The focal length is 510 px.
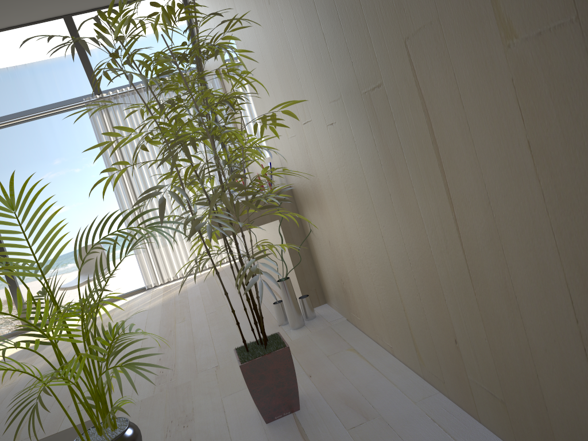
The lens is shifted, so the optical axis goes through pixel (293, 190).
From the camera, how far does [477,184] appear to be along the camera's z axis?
3.95ft

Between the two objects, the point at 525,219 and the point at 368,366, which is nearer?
the point at 525,219

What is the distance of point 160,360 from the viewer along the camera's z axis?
3.07 metres

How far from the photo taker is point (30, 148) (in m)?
14.4

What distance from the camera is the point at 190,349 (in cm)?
309

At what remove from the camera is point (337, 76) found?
6.03ft

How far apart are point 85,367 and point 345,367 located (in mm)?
1073

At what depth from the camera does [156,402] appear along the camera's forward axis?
8.14ft

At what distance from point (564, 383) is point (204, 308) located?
3.17 m

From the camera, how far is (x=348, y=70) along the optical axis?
173cm

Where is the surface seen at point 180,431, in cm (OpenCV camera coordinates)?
(-47, 100, 211)

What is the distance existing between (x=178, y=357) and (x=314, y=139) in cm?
161

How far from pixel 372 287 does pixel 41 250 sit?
14347 millimetres

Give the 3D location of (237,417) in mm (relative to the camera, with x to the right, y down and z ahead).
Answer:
(-232, 932, 2086)

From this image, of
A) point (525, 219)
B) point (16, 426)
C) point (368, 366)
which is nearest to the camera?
point (525, 219)

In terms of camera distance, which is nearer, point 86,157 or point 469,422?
point 469,422

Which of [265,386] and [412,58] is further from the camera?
[265,386]

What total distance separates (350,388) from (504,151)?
4.35ft

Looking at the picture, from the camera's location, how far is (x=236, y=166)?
1.85 metres

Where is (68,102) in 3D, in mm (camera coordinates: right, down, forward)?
(-2332, -905, 5259)

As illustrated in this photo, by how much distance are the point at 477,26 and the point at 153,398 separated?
2.30m

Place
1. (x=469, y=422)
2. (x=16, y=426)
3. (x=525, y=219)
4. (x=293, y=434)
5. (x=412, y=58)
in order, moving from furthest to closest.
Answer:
(x=16, y=426)
(x=293, y=434)
(x=469, y=422)
(x=412, y=58)
(x=525, y=219)

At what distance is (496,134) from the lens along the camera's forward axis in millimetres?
1080
